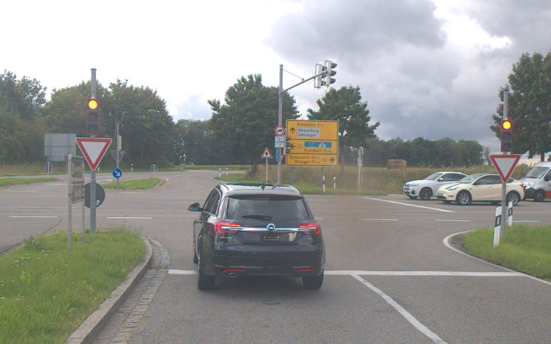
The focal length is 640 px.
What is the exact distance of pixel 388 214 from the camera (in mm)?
25292

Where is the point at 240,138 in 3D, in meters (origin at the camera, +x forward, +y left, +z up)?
(69.08, 3.77, 3.50)

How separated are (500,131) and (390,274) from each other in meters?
45.4

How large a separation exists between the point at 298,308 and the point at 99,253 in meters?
3.87

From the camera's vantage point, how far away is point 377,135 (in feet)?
195

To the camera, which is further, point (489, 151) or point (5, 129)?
point (5, 129)

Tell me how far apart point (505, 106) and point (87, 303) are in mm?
50568

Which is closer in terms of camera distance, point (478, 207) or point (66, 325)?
point (66, 325)

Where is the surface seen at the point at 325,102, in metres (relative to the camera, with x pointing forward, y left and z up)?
(57.85, -4.52, 6.04)

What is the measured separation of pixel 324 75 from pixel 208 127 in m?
40.3

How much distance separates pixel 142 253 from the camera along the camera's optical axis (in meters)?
11.7

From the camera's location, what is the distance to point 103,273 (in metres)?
8.77

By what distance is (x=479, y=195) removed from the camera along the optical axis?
110 ft

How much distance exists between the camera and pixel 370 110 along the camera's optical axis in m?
57.7

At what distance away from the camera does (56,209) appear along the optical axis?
24.1m

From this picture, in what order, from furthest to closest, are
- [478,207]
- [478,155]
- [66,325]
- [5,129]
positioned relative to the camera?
[5,129]
[478,207]
[478,155]
[66,325]

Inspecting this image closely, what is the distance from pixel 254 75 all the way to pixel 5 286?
6475cm

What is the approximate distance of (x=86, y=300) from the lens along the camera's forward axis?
7032 mm

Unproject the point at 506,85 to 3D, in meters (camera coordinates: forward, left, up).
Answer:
(52.34, -18.92, 6.78)

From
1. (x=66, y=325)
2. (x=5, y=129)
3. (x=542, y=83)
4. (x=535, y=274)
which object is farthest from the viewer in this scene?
(x=5, y=129)

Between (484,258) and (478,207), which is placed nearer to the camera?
(484,258)

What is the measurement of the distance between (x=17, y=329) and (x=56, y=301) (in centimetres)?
120

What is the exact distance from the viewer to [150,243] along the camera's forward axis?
13825 mm
